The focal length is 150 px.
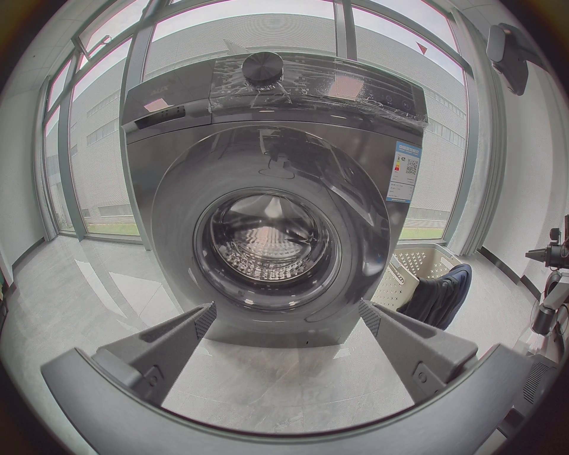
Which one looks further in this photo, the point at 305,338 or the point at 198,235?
the point at 305,338

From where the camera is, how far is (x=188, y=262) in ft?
0.989

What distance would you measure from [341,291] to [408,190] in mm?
266

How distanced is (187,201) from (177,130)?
0.124 metres

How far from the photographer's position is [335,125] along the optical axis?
19.9 centimetres

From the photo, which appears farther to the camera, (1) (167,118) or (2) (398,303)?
(2) (398,303)

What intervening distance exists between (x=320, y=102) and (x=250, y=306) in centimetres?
46.7

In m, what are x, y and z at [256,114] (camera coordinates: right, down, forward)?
(-0.040, -0.165, 0.192)

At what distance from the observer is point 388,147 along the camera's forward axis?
210 mm

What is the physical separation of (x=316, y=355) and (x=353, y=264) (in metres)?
0.467

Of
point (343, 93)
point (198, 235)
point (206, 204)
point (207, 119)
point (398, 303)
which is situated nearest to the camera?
point (343, 93)

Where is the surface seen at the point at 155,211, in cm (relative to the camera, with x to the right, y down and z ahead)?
(-23.4, -2.9, 23.0)

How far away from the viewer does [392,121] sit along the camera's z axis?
0.187m

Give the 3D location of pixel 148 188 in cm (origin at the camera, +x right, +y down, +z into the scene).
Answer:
(-27.2, -7.9, 24.4)

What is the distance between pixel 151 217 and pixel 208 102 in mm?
224

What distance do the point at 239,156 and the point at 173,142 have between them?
0.126 m

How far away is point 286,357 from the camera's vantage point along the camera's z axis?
483mm

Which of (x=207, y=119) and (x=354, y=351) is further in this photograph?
(x=354, y=351)

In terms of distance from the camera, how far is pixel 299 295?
0.371 meters

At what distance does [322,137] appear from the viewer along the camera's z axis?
208mm

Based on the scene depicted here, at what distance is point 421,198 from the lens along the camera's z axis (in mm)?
1073

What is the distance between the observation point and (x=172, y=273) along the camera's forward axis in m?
0.297

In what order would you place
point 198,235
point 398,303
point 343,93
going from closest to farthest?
point 343,93 → point 198,235 → point 398,303
